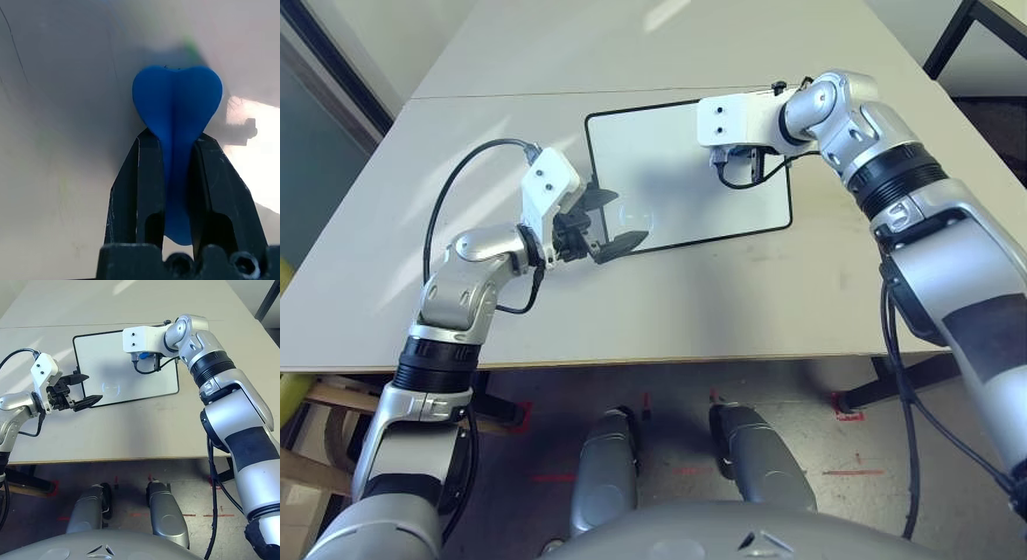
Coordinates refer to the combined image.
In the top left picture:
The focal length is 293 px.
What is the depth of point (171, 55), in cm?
11.9
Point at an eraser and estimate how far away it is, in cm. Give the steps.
Location: (176, 107)
Edges: (177, 69), (177, 243)
Apparent size = 243 - 69 = 174 px
Actual size ≈ 6.6 cm
Depth = focal length × actual size / apparent size = 293 × 6.6 / 174 = 11.1 cm
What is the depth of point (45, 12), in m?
0.11
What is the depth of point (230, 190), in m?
0.08
